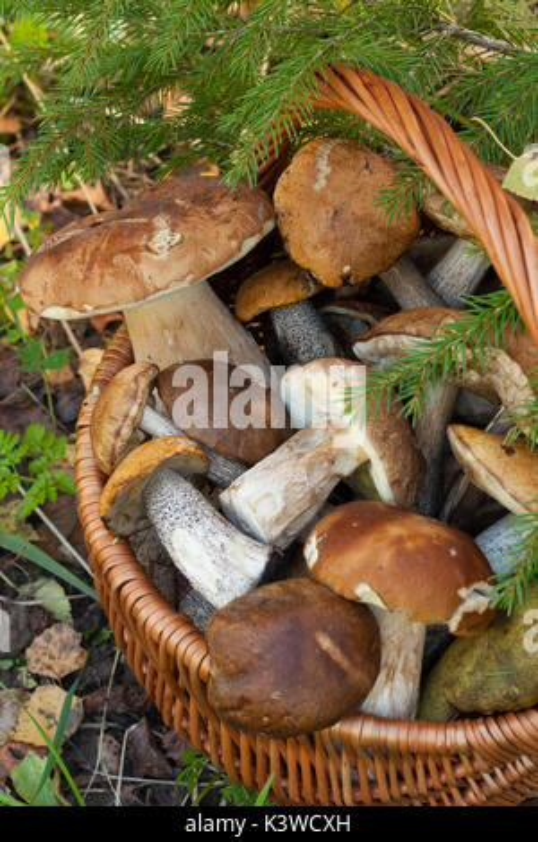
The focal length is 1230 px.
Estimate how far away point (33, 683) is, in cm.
74.1
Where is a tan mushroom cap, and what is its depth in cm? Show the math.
Pixel: (144, 248)
Edges: (20, 292), (269, 201)
Size in pixels = √((269 − 20)² + (292 − 201)²) = 265 px
Physical size ≈ 13.4 cm
Distance = focal length × physical size ÷ size in pixels = 1230 × 13.4 ÷ 265 = 62.2 cm
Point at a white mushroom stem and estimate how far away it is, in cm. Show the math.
Pixel: (203, 540)
Edges: (149, 481), (248, 590)
Size in pixels = √((248 − 149)² + (590 − 481)²) = 147 px
Physical size ≈ 7.3 cm
Distance = focal length × physical size ÷ size in pixels = 1230 × 7.3 ÷ 147 = 61.1 cm
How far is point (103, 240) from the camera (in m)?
0.621
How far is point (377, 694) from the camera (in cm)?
57.7
